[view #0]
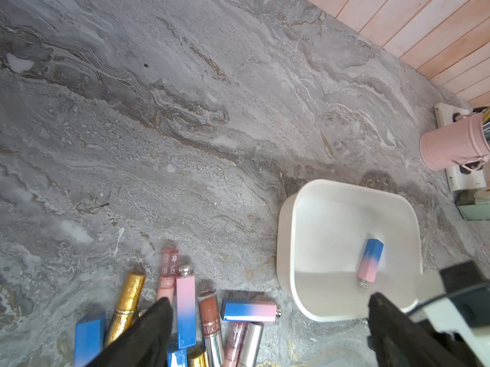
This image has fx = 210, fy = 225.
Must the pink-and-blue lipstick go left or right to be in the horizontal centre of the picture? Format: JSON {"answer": "left"}
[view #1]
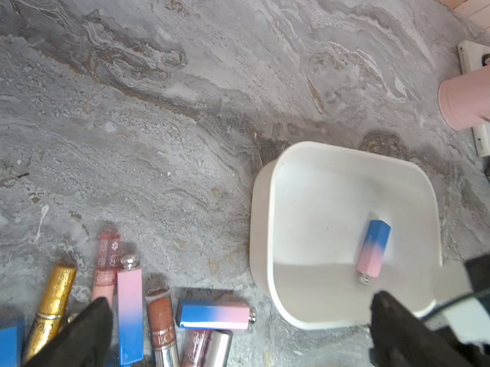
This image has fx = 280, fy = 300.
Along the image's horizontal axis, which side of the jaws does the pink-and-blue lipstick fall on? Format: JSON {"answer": "right"}
